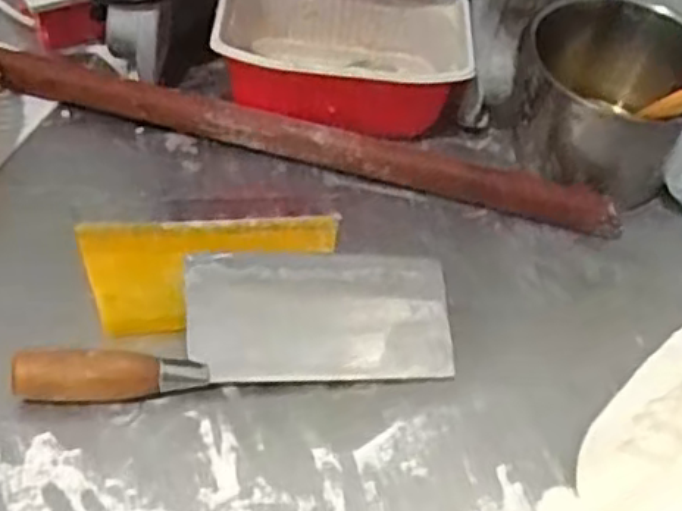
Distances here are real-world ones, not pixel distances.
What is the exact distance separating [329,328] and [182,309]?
0.332 feet

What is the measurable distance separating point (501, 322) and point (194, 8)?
1.365ft

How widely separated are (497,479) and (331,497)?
0.344 ft

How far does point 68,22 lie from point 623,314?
52.4 cm

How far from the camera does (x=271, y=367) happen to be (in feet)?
1.878

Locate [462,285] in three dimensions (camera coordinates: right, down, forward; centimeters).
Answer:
(8.9, 2.2, 64.1)

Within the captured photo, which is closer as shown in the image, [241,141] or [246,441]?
[246,441]

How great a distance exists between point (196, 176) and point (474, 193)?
0.222m

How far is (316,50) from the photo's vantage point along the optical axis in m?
0.787

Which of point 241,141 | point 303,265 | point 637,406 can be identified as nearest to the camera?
point 637,406

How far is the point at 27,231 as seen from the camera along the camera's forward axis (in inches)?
25.37

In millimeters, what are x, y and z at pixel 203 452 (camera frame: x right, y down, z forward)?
(-85, 121, 540)

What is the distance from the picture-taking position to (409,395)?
57.5 centimetres

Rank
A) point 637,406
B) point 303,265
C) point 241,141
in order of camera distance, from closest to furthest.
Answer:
1. point 637,406
2. point 303,265
3. point 241,141

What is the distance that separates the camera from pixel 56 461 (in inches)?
20.76

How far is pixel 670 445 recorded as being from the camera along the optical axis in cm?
52.7

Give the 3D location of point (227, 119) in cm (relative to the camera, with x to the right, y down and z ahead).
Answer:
(-9.1, -10.9, 69.5)

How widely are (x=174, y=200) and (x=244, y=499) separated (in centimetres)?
25.4

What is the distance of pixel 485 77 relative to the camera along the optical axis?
699 mm

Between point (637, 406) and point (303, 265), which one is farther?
point (303, 265)

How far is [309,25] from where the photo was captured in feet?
2.527

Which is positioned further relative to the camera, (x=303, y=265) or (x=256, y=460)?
(x=303, y=265)

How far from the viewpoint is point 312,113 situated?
0.702 meters
